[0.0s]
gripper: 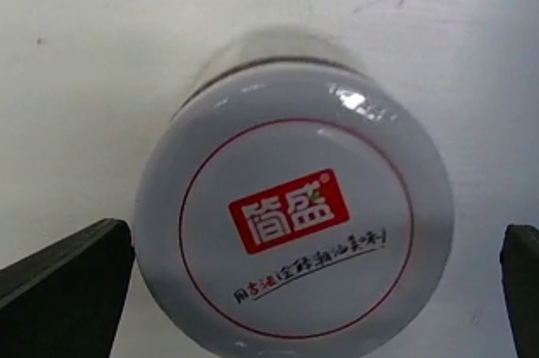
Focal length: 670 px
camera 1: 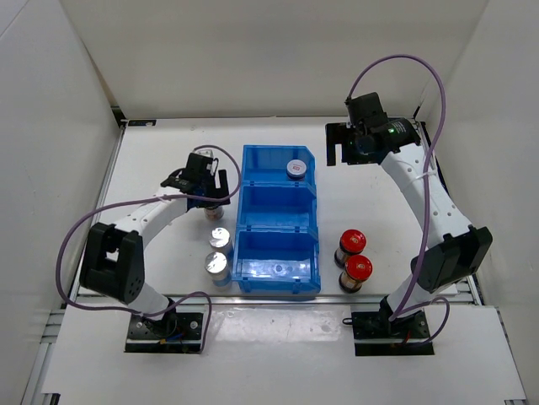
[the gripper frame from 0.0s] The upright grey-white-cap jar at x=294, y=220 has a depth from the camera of 12.8 cm.
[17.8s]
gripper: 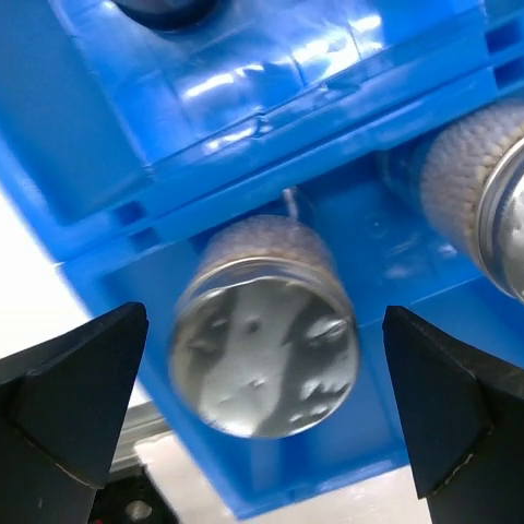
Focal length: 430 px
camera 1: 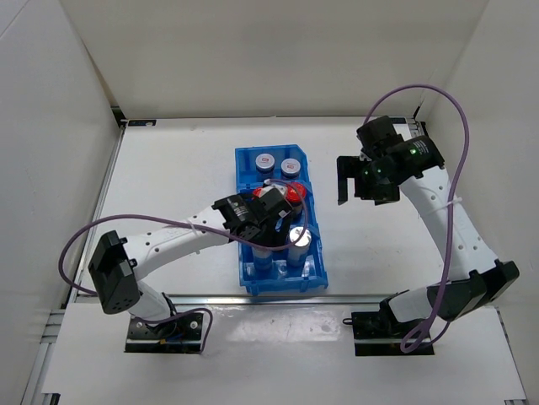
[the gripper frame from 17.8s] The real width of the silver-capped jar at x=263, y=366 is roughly 5.1 cm.
